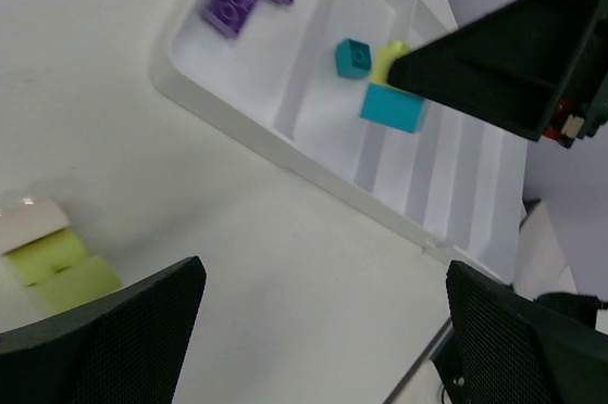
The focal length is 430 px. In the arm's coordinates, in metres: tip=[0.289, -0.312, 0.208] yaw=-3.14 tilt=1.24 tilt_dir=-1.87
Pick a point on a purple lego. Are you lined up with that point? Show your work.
Purple lego: at (228, 10)
Going straight down, the gripper lands at: (146, 291)
Error right in the image ~ 0.026 m
Error up in the image ~ 0.223 m
Image right, in the arm's axes = (cos(yaw), sin(yaw)) = (cos(-3.14), sin(-3.14)) = (-1.000, -0.002)
Image up, in the arm's axes = (-sin(yaw), cos(yaw)) = (0.002, -1.000)
Move = error right * image right + error up * image up = 0.026 * (-1.000, -0.002) + 0.223 * (0.002, -1.000) = (-0.026, -0.223) m
Target = tip + move = (0.289, -0.312) + (-0.026, -0.223) = (0.263, -0.535) m
Length of the move = sqrt((-0.026)**2 + (-0.223)**2) = 0.225 m
Lined up (within 0.02 m)? 0.225 >= 0.02, so no
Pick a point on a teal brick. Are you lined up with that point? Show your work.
Teal brick: at (398, 110)
Going straight down, the gripper lands at: (146, 291)
Error right in the image ~ 0.060 m
Error up in the image ~ 0.089 m
Image right, in the arm's axes = (cos(yaw), sin(yaw)) = (cos(-3.14), sin(-3.14)) = (-1.000, -0.002)
Image up, in the arm's axes = (-sin(yaw), cos(yaw)) = (0.002, -1.000)
Move = error right * image right + error up * image up = 0.060 * (-1.000, -0.002) + 0.089 * (0.002, -1.000) = (-0.060, -0.089) m
Target = tip + move = (0.289, -0.312) + (-0.060, -0.089) = (0.229, -0.401) m
Length of the move = sqrt((-0.060)**2 + (-0.089)**2) = 0.107 m
Lined up (within 0.02 m)? 0.107 >= 0.02, so no
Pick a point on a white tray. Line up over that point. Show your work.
White tray: at (444, 186)
Going straight down, the gripper lands at: (146, 291)
Error right in the image ~ 0.337 m
Error up in the image ~ 0.149 m
Image right, in the arm's axes = (cos(yaw), sin(yaw)) = (cos(-3.14), sin(-3.14)) = (-1.000, -0.002)
Image up, in the arm's axes = (-sin(yaw), cos(yaw)) = (0.002, -1.000)
Move = error right * image right + error up * image up = 0.337 * (-1.000, -0.002) + 0.149 * (0.002, -1.000) = (-0.337, -0.150) m
Target = tip + move = (0.289, -0.312) + (-0.337, -0.150) = (-0.048, -0.462) m
Length of the move = sqrt((-0.337)**2 + (-0.150)**2) = 0.369 m
Already lined up (within 0.02 m)? 0.369 >= 0.02, so no
